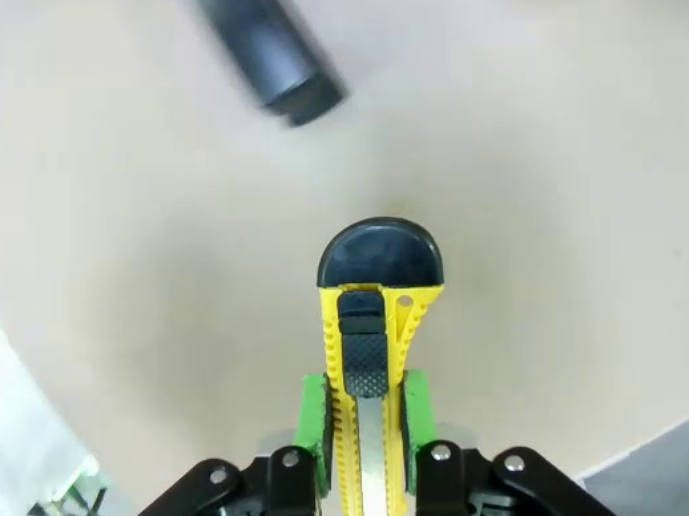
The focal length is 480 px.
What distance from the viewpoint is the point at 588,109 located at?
0.209 meters

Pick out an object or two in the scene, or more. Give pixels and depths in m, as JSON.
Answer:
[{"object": "knife", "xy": [371, 379], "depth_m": 0.133}]

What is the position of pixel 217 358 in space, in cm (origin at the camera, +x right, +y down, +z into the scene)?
(-7.4, 5.8, 26.9)

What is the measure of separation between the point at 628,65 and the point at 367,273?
183mm

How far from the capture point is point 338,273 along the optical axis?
13.3 cm

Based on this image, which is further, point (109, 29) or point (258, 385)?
point (258, 385)

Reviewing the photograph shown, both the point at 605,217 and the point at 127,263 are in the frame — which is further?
the point at 127,263

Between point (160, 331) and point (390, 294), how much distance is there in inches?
7.29

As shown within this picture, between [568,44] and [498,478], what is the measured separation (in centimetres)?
20.0

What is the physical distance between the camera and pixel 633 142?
0.212 metres

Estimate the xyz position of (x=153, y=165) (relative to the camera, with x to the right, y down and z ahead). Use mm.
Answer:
(-100, -49, 235)

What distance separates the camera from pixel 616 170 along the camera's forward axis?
218mm

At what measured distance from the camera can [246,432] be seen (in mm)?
284

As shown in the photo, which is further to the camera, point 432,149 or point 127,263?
point 127,263

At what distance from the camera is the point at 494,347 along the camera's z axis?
254mm

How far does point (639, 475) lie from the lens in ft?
4.569

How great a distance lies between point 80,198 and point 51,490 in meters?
0.334

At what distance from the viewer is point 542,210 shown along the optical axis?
0.748ft
